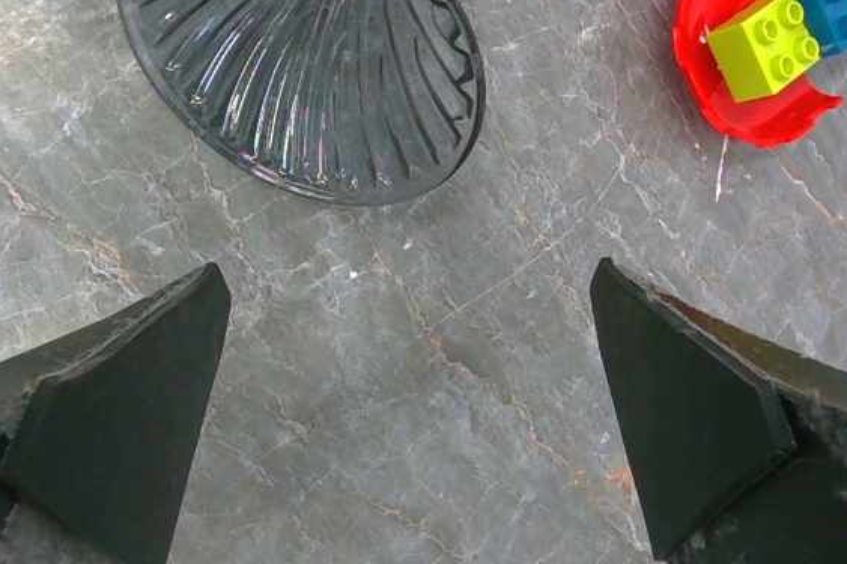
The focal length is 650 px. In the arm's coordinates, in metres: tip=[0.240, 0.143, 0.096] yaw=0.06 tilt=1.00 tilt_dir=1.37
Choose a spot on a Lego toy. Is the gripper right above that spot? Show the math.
Lego toy: pixel (846, 11)
Where the gripper would land: (313, 266)
Offset right in the image ≈ 0.203 m
Offset up in the image ≈ 0.103 m
Image right, in the arm's axes = (cos(yaw), sin(yaw)) = (cos(0.06), sin(0.06)) = (0.998, 0.060)
Image up, in the arm's axes = (-sin(yaw), cos(yaw)) = (-0.060, 0.998)
Move = offset right · image right + offset up · image up = 0.203 · (0.998, 0.060) + 0.103 · (-0.060, 0.998) = (0.196, 0.115) m
Goal = tip + move = (0.240, 0.143) + (0.196, 0.115) = (0.436, 0.258) m
Length of the move = √(0.196² + 0.115²) = 0.227 m
Lined up (within 0.02 m)? 0.227 ≥ 0.02, so no
